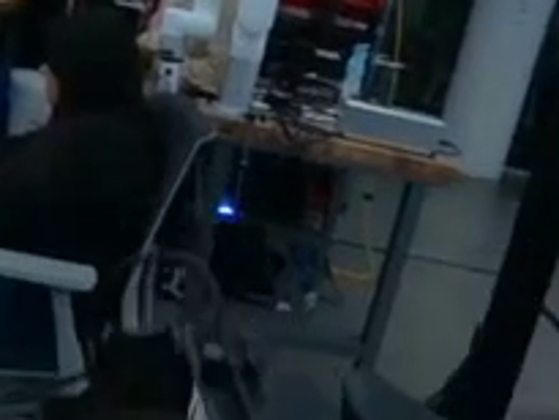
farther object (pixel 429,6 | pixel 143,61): Pixel 429,6
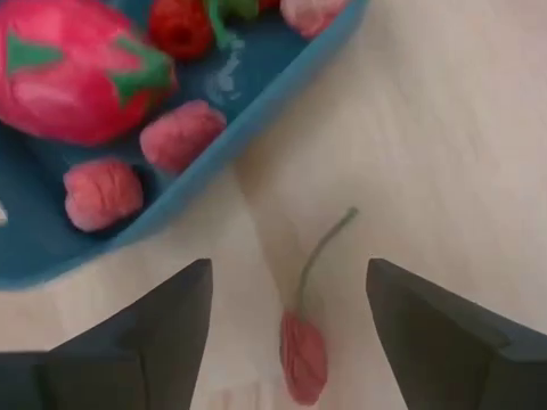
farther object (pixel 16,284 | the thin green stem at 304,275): The thin green stem at 304,275
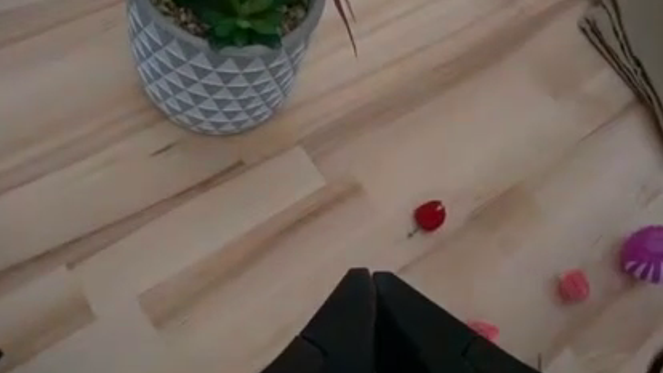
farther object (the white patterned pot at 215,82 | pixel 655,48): Pixel 655,48
